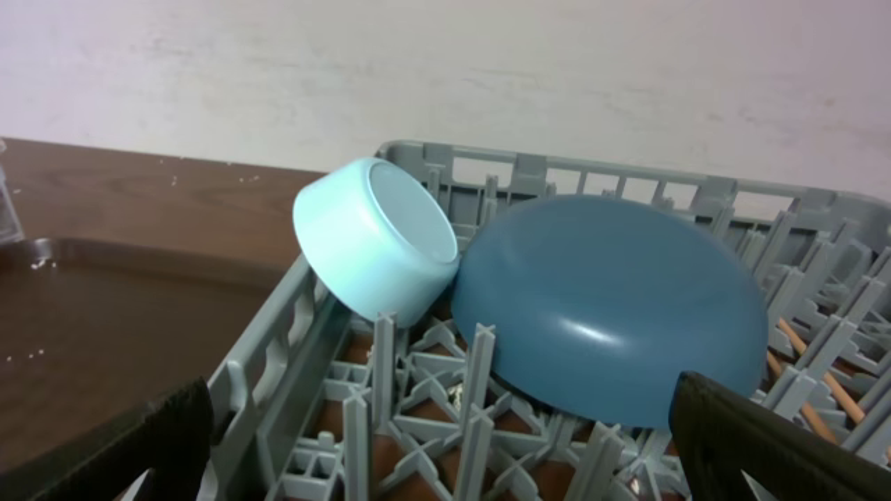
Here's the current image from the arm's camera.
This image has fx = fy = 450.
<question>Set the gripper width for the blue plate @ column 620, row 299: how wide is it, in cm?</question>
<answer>17.8 cm.</answer>
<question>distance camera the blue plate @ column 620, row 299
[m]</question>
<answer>0.241 m.</answer>
